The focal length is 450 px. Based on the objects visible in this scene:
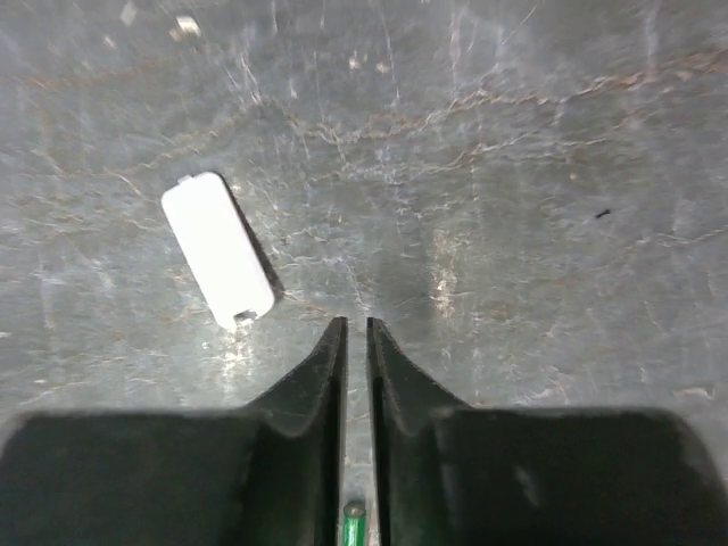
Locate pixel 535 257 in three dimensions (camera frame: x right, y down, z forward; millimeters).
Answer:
(68, -6, 175)

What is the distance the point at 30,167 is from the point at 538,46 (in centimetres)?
20.5

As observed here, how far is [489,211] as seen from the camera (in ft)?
0.567

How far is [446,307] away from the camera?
7.15 inches

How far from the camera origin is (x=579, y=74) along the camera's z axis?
6.35 inches

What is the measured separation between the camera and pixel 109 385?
198 mm

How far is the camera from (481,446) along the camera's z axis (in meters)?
0.034

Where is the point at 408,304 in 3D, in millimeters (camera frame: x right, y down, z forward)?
(19, 12, 182)

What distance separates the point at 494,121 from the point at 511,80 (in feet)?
0.051

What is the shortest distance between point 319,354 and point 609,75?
0.479 ft

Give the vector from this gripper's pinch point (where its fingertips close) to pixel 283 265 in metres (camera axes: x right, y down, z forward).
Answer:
(-0.030, -0.022, 0.033)

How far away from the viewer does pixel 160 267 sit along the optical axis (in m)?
0.185

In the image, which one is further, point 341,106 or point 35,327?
point 35,327

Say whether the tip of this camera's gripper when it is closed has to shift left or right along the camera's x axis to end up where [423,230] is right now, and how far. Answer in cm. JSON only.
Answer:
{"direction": "right", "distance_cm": 2.7}

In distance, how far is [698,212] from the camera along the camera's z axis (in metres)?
0.168

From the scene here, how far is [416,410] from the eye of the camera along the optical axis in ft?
0.248

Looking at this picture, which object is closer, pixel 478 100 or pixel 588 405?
pixel 478 100

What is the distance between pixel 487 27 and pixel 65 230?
18.6cm

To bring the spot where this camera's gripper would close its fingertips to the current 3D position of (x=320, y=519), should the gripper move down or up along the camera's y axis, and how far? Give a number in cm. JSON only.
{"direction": "down", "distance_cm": 2.0}

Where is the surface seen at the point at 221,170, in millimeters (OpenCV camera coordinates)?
(-56, -41, 176)

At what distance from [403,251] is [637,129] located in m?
0.098

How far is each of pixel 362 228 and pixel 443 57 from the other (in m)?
0.070

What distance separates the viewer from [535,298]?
7.03 inches

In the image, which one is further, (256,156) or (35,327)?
(35,327)

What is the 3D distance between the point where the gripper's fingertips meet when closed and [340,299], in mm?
36
